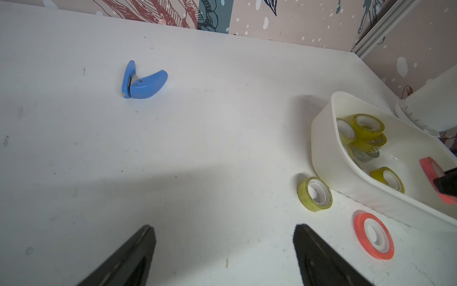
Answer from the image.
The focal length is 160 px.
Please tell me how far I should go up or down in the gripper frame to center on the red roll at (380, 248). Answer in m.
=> Down by 0.136 m.
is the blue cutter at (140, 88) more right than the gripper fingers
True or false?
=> False.
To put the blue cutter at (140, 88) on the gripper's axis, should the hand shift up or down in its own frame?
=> Up.
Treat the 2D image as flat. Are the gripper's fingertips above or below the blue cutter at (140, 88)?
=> Below.
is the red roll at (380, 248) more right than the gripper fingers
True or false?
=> True.
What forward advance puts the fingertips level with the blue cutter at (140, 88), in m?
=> Roughly 0.164 m.
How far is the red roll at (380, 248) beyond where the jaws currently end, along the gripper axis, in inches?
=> Roughly 2.8 in.
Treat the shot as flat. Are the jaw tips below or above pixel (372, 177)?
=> Below.
